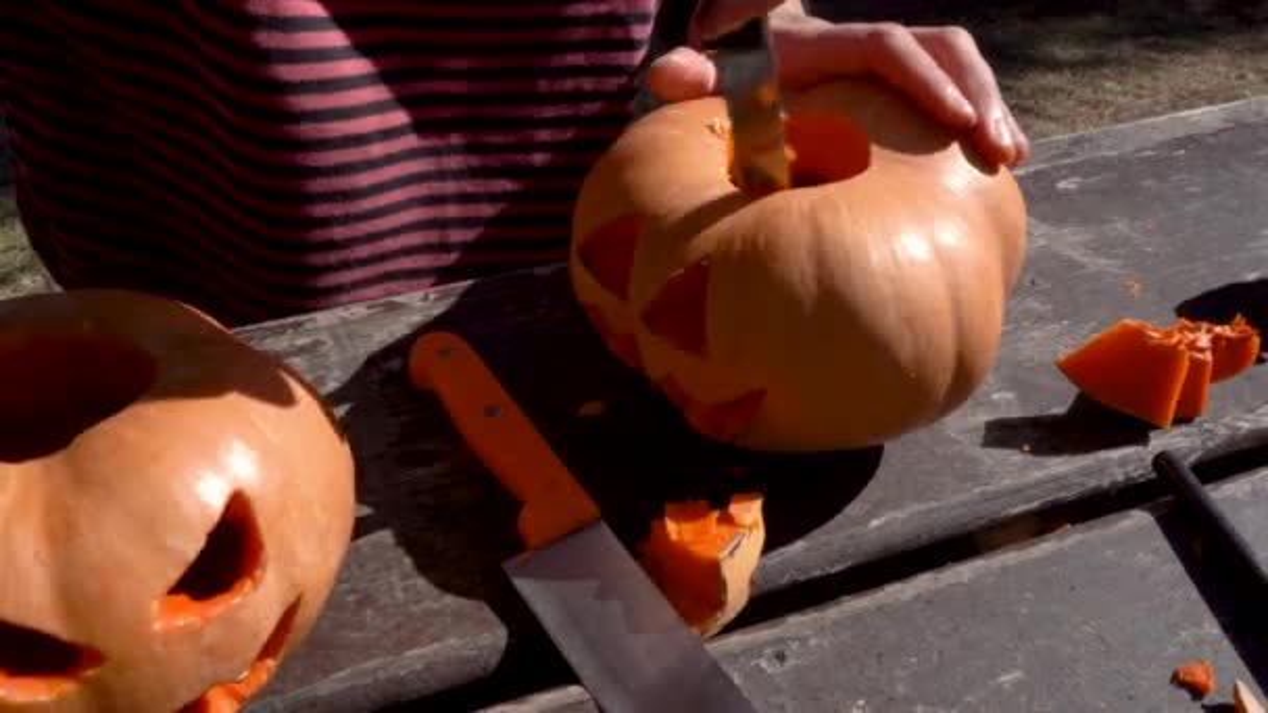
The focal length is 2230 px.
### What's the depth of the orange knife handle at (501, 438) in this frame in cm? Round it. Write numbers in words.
one hundred eleven centimetres

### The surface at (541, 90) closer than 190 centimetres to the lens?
yes

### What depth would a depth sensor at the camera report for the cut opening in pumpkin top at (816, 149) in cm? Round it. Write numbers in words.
one hundred nineteen centimetres

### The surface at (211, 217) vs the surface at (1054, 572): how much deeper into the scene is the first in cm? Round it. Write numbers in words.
twenty-eight centimetres

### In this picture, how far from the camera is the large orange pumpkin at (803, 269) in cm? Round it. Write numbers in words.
one hundred four centimetres

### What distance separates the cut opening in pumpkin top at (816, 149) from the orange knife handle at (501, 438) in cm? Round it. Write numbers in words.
twenty-four centimetres

